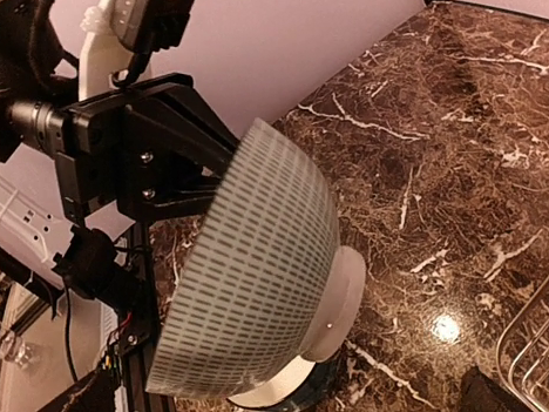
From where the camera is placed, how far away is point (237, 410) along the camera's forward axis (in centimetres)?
36.9

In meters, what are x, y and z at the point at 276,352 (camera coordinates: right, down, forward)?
(0.000, 0.046, 0.120)

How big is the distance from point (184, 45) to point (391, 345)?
0.56m

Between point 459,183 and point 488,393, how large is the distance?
13.67 inches

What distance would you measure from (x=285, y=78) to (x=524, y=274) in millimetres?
544

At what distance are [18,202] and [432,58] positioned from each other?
624mm

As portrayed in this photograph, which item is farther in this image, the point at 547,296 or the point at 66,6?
the point at 66,6

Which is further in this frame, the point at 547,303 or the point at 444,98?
the point at 444,98

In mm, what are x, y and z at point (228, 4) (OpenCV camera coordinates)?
(-80, -339, 617)

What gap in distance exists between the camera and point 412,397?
28.4 centimetres

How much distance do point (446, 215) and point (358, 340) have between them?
15.0 centimetres

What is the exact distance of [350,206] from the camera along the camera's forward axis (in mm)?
463

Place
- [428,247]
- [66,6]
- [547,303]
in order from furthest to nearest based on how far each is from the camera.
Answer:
[66,6], [428,247], [547,303]

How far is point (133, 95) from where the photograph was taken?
0.19 m

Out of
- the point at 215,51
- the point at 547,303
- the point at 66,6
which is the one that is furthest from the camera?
the point at 215,51

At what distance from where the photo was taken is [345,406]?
1.023 ft

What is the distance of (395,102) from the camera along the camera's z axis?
53.5cm

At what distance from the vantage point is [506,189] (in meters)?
0.35

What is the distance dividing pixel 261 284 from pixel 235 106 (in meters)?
0.64

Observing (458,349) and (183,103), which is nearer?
(183,103)

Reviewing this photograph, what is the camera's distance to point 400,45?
0.63 metres

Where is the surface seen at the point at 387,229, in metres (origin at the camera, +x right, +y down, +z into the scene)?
(0.118, 0.025, 0.409)

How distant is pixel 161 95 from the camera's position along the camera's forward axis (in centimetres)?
20.1
